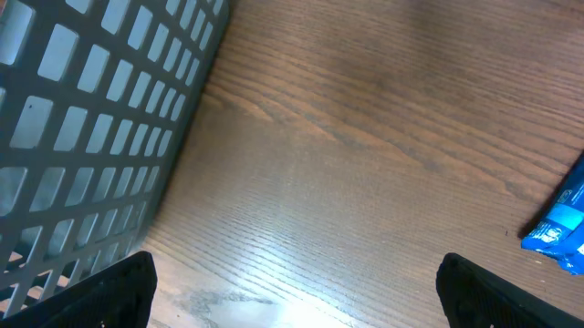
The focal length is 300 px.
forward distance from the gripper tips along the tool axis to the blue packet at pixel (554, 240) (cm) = 13.7
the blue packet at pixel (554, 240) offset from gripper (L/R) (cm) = 23.5 to the right
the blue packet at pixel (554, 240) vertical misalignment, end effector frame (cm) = 10.5 down
